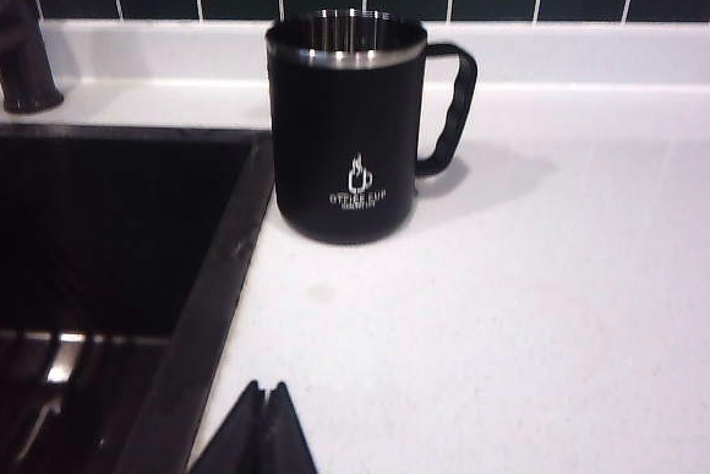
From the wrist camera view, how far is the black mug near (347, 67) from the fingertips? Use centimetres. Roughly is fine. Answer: About 19cm.
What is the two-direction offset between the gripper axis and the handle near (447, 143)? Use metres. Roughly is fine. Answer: It's 0.08m to the right and 0.07m down.
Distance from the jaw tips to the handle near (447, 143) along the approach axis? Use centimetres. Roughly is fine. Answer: It's 24cm.
